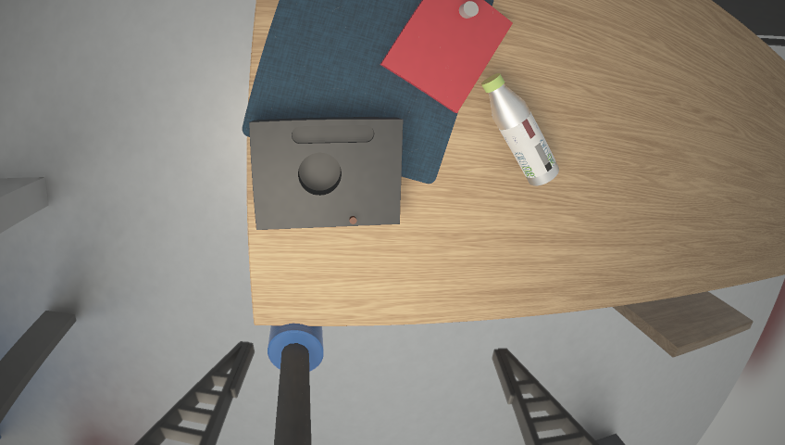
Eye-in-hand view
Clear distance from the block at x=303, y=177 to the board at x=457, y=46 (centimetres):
5 centimetres
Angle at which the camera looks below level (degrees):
68°
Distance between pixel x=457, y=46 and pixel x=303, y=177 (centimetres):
27 centimetres
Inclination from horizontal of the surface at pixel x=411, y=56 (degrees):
0°
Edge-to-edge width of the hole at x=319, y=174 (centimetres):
5 centimetres
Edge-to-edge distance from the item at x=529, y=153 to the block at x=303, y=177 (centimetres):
12 centimetres
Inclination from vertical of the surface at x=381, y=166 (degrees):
90°
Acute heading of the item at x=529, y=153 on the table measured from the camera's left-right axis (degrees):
54°
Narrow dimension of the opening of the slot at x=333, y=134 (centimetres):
2 centimetres
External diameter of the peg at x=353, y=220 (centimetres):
1 centimetre
